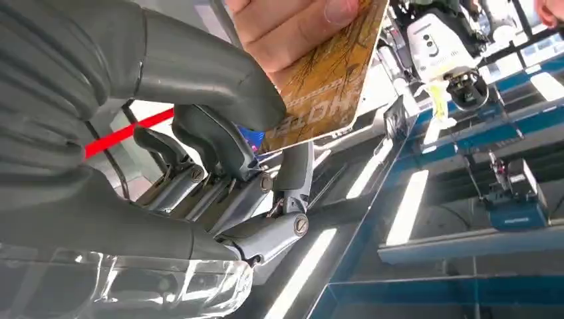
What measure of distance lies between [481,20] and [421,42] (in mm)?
286

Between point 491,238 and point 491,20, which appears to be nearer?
point 491,20

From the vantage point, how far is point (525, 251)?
6.087 ft

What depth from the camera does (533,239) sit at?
1.754 m

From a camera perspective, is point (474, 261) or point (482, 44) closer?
point (482, 44)

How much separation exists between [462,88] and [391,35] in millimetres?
520

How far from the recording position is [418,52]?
5.232 feet

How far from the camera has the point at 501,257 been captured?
1935 mm

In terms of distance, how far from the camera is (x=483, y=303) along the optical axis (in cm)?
182.2

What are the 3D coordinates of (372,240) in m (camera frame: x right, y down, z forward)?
(0.864, 0.758, 2.762)

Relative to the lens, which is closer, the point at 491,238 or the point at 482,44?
the point at 482,44

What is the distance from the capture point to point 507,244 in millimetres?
1853

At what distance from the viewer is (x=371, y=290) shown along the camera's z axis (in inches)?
85.44

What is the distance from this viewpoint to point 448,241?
2086mm

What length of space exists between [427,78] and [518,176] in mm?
762

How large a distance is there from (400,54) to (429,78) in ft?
0.802

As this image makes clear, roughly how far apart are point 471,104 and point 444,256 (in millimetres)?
1137

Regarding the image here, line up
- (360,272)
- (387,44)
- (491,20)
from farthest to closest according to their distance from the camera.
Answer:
(360,272), (387,44), (491,20)

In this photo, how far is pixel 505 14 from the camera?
1360 millimetres

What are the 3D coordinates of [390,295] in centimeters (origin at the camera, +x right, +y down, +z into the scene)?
(79.8, 98.7, 211.5)

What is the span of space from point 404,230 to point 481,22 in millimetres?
1697

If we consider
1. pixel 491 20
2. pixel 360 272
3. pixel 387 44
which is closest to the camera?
pixel 491 20

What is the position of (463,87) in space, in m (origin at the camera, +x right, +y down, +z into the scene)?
(1.054, -0.435, 1.655)
